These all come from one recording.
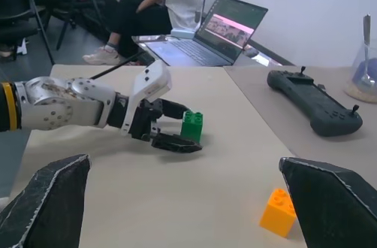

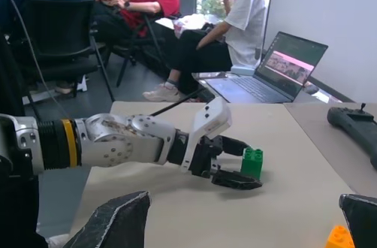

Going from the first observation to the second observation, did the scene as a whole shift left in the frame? No
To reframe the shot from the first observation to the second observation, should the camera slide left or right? Left
